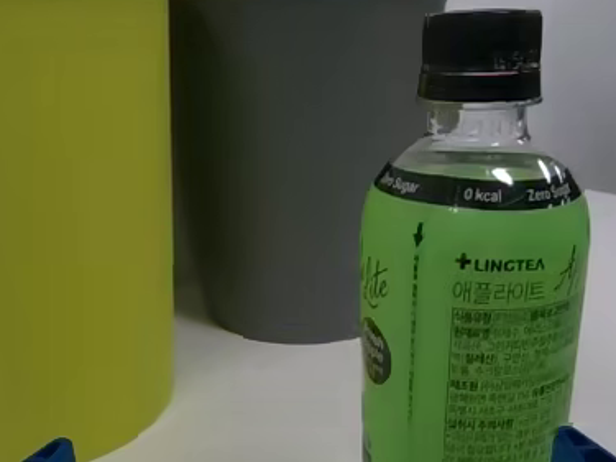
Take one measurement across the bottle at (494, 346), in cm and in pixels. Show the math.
Actual span ≈ 6.0 cm
Opposite edges: (362, 346), (577, 346)
Span in the image = 577 − 362 = 215 px
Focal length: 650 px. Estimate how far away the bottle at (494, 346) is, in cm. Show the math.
Depth = focal length × actual span / span in the image = 650 × 6.0 / 215 = 18.1 cm
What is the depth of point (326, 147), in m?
0.380
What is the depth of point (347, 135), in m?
0.379
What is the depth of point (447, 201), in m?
0.158
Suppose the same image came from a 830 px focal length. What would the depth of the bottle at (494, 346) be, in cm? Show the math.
Depth = focal length × actual span / span in the image = 830 × 6.0 / 215 = 23.2 cm
